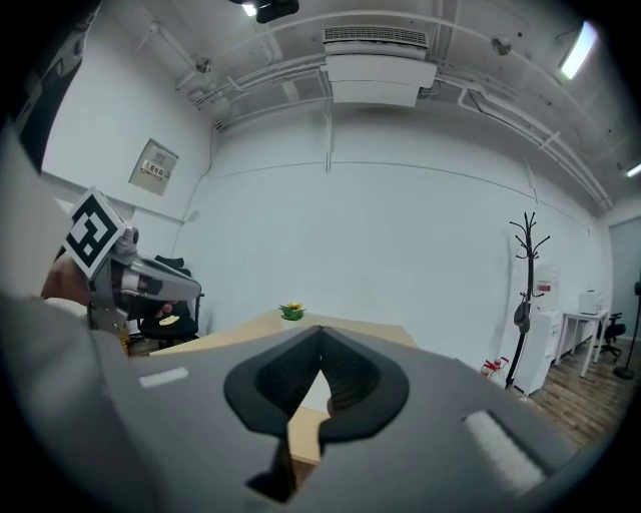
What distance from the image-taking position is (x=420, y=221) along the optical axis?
104.6cm

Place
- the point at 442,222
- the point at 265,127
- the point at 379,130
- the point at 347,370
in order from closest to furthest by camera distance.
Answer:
1. the point at 347,370
2. the point at 442,222
3. the point at 379,130
4. the point at 265,127

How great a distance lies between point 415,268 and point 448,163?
1.045m

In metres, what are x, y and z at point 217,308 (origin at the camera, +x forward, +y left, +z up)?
(1.361, 1.134, -0.583)

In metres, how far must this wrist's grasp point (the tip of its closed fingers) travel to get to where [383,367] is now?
0.060

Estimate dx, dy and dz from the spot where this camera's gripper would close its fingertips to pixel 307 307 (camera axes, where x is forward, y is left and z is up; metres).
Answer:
(1.059, 0.125, -0.378)

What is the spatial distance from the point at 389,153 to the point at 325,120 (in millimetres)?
848

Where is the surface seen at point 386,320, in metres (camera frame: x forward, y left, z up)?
(1.020, -0.456, -0.495)

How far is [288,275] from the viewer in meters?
1.229

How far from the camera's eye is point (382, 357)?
0.213 ft

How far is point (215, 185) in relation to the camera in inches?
62.57

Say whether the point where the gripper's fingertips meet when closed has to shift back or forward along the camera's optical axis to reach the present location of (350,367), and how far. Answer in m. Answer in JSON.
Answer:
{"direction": "back", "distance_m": 0.033}

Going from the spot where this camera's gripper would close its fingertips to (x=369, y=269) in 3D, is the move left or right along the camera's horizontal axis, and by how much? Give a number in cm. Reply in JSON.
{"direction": "right", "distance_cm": 33.9}

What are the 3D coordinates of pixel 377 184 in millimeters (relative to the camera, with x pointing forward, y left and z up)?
(1162, -439, 573)

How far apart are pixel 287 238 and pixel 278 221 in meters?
0.191

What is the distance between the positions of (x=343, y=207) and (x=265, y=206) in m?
0.736

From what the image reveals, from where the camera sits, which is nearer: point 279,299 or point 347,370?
point 347,370

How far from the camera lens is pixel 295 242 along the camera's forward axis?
4.094 ft

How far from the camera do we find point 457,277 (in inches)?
36.47

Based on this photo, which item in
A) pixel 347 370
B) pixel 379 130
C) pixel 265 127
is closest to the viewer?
pixel 347 370

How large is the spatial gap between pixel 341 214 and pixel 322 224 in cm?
17.4

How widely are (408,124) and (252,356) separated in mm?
1990

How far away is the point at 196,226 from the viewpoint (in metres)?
1.581

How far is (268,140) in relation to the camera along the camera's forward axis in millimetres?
1497

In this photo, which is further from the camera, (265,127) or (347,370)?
(265,127)

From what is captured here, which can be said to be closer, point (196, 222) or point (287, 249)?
point (287, 249)

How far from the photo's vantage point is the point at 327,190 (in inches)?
49.22
